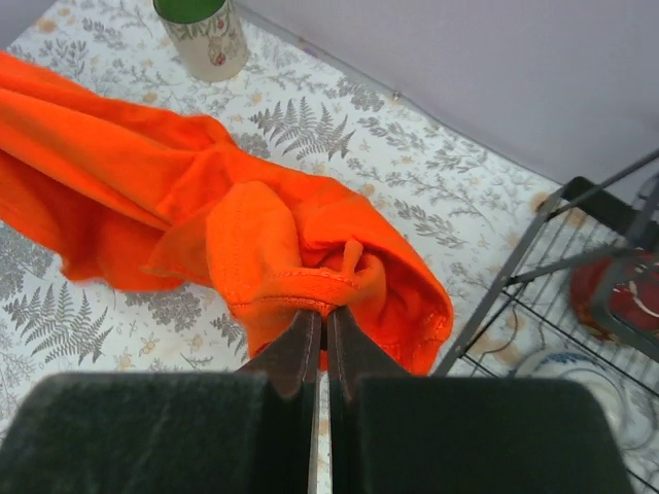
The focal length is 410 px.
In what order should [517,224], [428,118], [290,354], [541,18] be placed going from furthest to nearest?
[428,118] → [517,224] → [541,18] → [290,354]

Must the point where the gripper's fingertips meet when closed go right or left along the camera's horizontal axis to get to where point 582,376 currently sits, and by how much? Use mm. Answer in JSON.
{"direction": "right", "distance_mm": 257}

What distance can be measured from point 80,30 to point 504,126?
2.257 ft

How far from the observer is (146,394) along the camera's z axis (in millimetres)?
33

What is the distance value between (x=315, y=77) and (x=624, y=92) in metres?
0.394

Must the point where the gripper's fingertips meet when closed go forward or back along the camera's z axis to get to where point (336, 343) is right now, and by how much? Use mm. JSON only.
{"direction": "back", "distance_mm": 52}

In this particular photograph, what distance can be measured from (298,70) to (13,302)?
1.688 feet

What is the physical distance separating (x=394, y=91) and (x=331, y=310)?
0.547 m

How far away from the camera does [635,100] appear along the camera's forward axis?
0.397m

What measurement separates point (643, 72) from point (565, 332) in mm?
278

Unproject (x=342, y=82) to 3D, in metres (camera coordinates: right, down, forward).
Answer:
(0.019, -0.253, 0.605)

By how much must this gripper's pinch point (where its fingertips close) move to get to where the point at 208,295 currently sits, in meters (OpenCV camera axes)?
(-0.155, 0.038, 0.372)

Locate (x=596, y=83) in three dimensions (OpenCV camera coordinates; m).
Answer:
(0.273, -0.172, 0.409)

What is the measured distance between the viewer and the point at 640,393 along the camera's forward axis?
1.484 ft

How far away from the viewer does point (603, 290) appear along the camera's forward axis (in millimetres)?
259

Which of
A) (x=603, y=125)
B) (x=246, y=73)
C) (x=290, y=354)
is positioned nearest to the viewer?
(x=290, y=354)

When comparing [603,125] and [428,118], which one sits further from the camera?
[428,118]

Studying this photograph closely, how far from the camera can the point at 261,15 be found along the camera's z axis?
0.654 m

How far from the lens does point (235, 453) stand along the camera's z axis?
0.102ft

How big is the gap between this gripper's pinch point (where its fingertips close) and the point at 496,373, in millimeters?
395

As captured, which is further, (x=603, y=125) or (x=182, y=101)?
(x=182, y=101)

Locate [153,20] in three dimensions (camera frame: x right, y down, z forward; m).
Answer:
(-0.291, -0.383, 0.662)

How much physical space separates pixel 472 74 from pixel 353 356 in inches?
19.88

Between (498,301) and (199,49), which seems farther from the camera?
(199,49)

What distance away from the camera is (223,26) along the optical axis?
538mm

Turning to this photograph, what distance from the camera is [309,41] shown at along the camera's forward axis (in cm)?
63.3

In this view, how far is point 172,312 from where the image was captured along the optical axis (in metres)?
0.518
